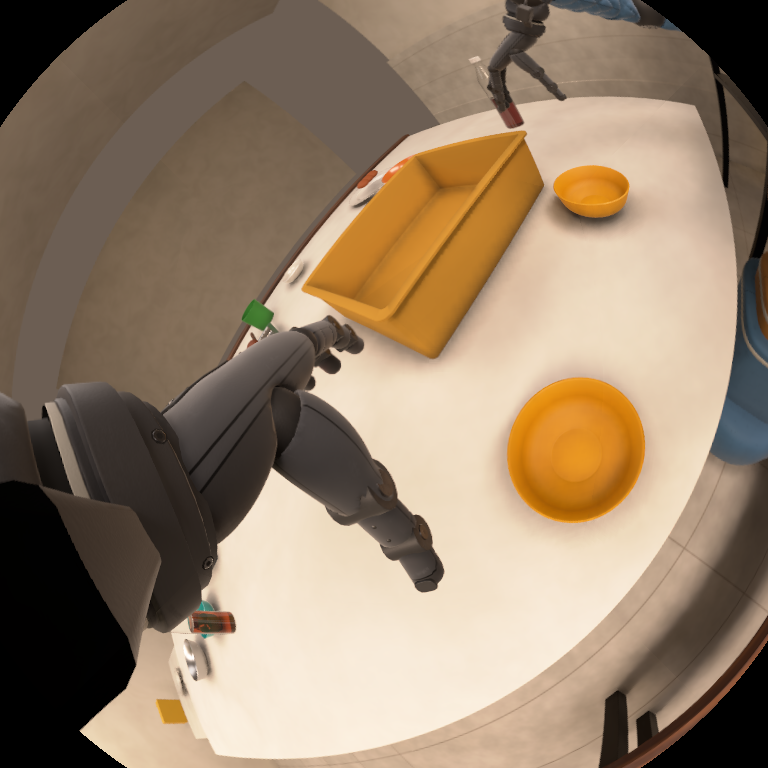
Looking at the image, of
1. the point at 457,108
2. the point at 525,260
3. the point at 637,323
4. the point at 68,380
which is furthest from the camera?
the point at 68,380

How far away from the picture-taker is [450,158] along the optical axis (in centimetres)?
49.1

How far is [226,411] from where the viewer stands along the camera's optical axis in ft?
0.21

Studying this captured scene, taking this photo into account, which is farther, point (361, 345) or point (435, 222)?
point (435, 222)

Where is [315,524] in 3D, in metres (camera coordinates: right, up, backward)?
(-0.123, -0.251, -0.445)

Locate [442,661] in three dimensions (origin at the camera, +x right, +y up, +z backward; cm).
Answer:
(7.2, -34.2, -21.6)

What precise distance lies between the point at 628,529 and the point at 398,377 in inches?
15.48

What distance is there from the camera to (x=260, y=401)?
0.243ft

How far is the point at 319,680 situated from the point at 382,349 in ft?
2.11

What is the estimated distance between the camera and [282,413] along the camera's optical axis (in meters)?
0.08

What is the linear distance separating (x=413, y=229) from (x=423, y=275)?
368 millimetres

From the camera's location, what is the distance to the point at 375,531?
0.341 ft

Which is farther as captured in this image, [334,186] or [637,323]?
[334,186]

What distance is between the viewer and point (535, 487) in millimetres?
243

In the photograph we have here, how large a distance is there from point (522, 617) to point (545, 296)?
1.340 ft

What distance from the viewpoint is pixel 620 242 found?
27.3 centimetres

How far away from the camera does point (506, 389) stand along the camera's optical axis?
330 millimetres

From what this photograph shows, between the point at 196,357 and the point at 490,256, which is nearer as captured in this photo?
the point at 490,256

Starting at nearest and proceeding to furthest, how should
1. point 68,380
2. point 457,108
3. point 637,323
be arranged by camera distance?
point 637,323, point 457,108, point 68,380

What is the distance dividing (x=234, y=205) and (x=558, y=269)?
17.409 feet

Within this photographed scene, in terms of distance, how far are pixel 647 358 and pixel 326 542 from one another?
535mm

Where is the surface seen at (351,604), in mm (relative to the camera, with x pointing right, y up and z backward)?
(-50, -336, -330)

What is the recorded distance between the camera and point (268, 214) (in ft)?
13.45
